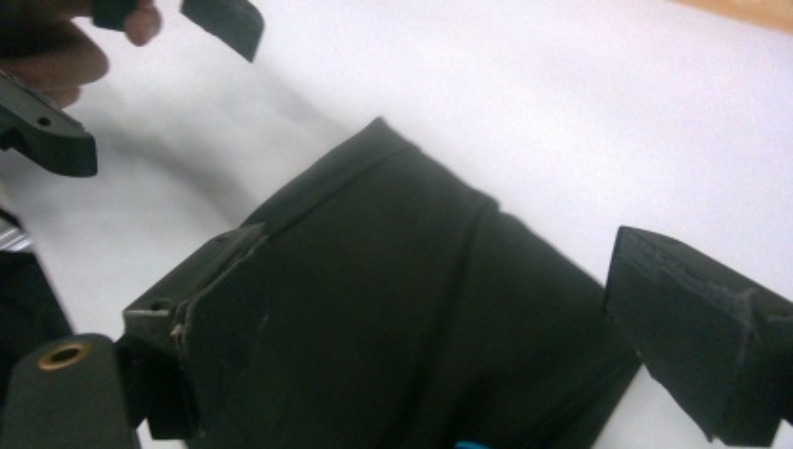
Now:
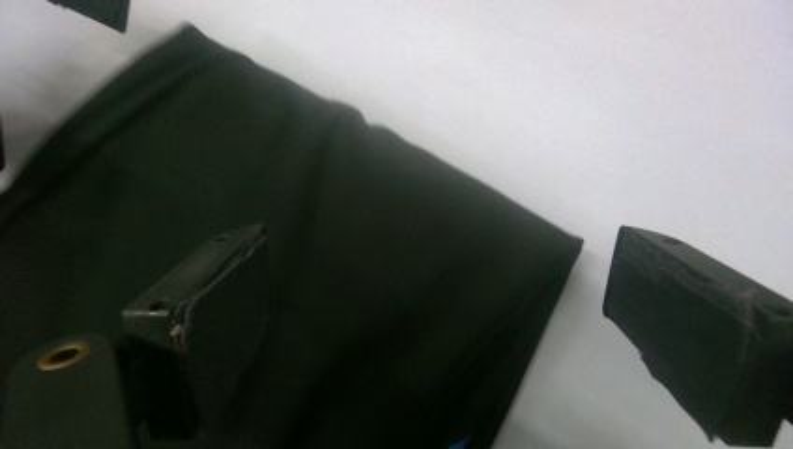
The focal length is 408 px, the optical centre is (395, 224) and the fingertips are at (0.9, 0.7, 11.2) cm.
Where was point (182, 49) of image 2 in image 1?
[371, 138]
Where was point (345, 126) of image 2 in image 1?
[489, 210]
